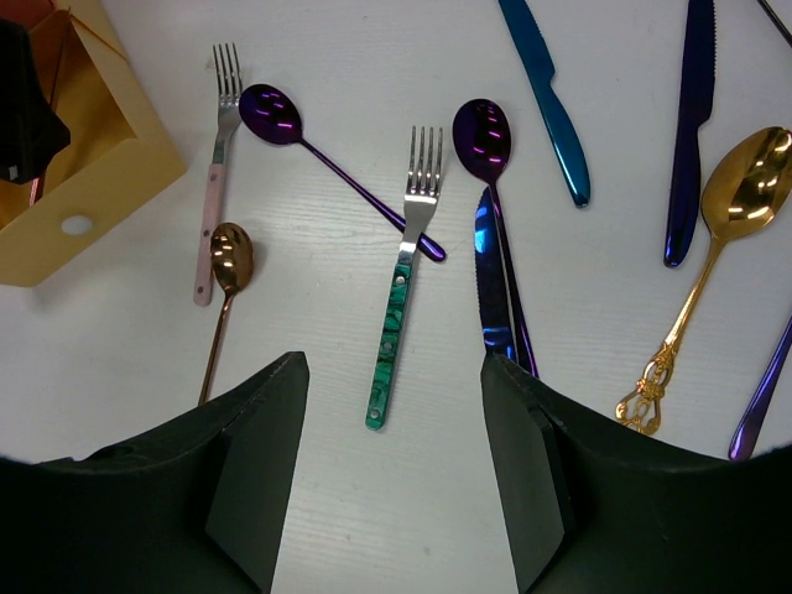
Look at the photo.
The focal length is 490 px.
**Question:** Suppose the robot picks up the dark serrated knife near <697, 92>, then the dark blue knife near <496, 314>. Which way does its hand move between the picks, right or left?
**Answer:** left

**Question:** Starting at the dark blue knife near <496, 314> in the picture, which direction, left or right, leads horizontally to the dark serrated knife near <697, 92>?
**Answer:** right

